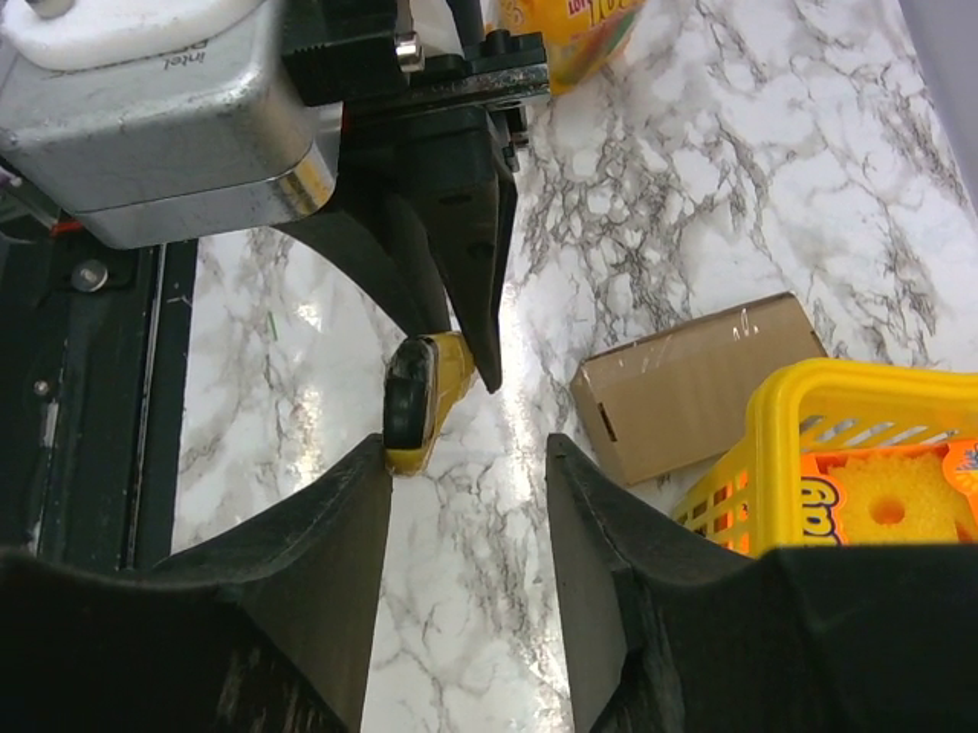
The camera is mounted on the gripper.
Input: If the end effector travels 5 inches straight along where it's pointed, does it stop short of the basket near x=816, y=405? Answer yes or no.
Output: no
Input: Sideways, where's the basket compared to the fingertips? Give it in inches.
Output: right: 5.8 inches
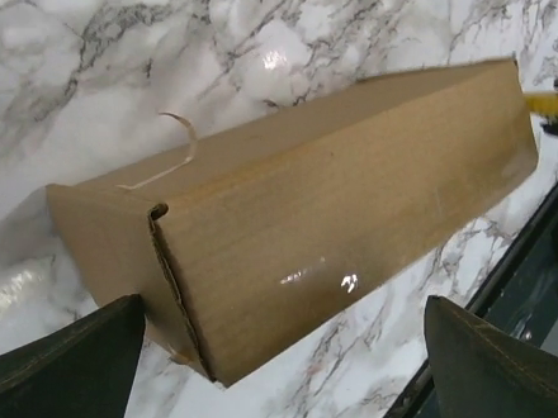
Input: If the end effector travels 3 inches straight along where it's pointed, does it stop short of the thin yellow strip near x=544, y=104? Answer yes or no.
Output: yes
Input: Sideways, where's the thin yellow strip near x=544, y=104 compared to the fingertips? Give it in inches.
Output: right: 4.5 inches
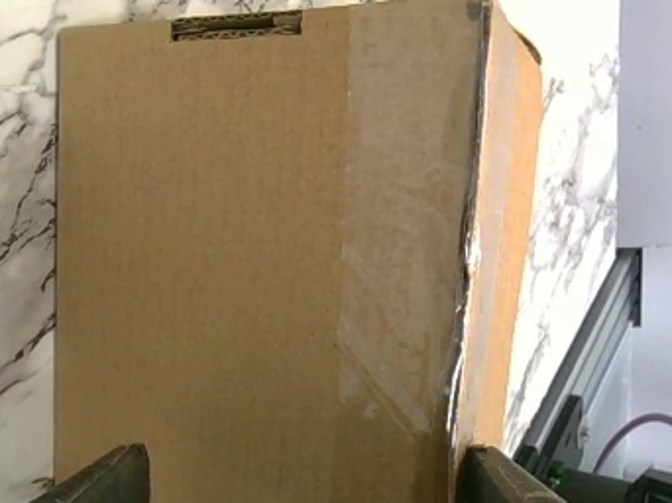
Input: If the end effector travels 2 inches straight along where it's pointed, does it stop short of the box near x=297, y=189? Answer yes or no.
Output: no
